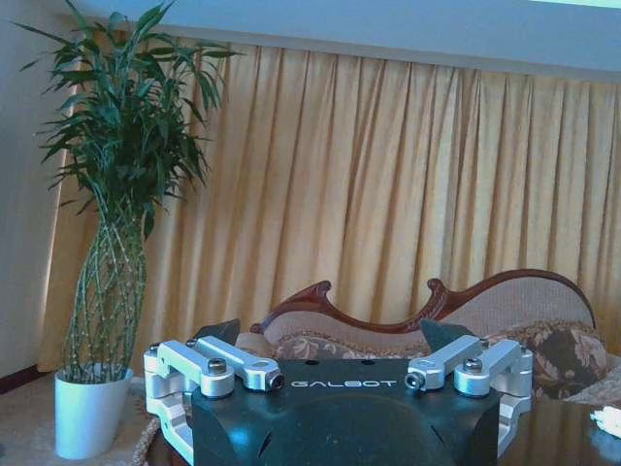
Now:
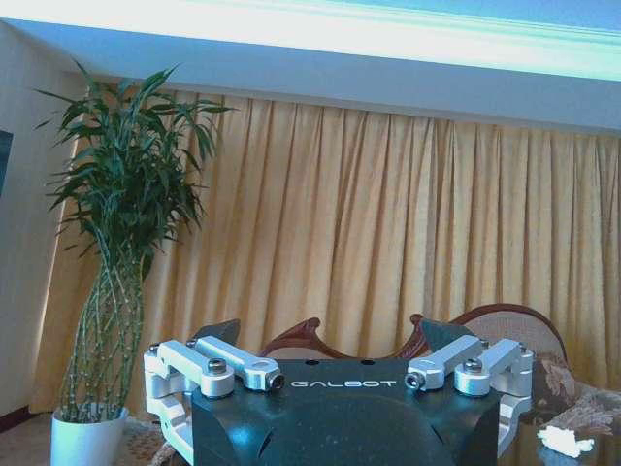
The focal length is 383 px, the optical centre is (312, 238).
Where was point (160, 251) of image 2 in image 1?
[163, 209]
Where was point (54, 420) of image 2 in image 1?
[57, 381]
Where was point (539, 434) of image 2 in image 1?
[593, 415]
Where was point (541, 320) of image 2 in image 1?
[569, 287]
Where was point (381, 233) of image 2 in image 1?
[398, 193]
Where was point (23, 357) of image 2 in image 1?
[29, 317]
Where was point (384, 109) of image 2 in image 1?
[404, 56]
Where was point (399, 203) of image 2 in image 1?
[418, 161]
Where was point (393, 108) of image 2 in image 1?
[413, 54]
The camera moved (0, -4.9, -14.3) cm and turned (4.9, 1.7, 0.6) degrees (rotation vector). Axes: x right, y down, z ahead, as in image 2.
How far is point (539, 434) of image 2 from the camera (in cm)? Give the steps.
Same point in image 1: (593, 415)
Lens distortion: small
Corrected for the turn = (593, 415) rotated by (-4.9, -1.7, -0.6) degrees = (590, 449)
Parallax in x = 590 - 539 = 51 px
Pixels from centre = 590 - 312 = 278 px
Depth = (focal length * move right - pixels from centre * move ahead) / parallax = (383 * 0 - 278 * (-14.3)) / 51 = (0 - (-3975.4)) / 51 = 3975.4 / 51 = 77.9 cm
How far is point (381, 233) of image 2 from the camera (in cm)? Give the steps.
Same point in image 1: (398, 193)
Lens distortion: small
Corrected for the turn = (398, 193) rotated by (-4.9, -1.7, -0.6) degrees = (385, 225)
Parallax in y = 225 - 233 = -8 px, too small to triangulate
Estimated depth ~ 268.1 cm
